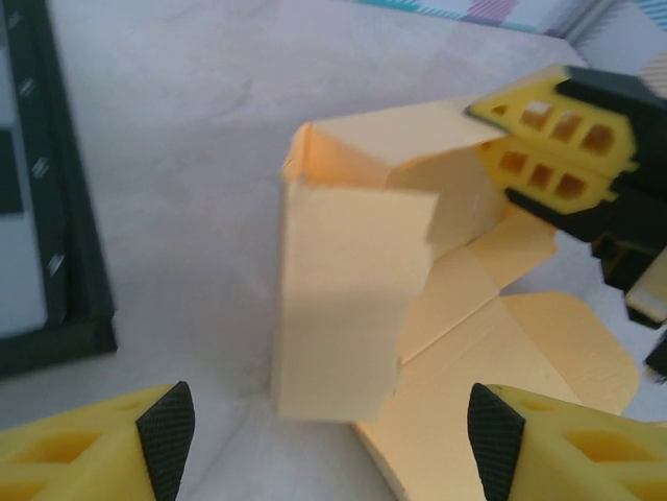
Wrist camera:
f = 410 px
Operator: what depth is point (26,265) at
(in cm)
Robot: ~12.5 centimeters
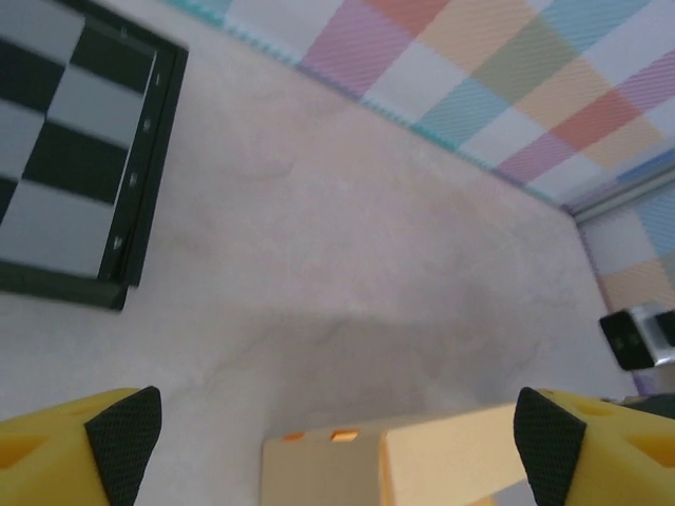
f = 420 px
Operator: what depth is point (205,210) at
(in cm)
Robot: ~28.8 centimeters
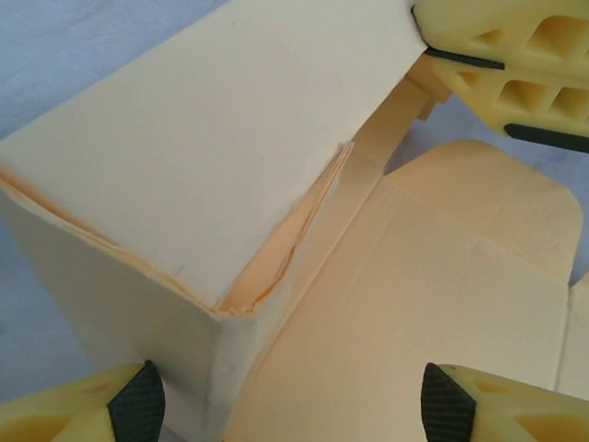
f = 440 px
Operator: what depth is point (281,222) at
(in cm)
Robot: ~7.4 centimeters
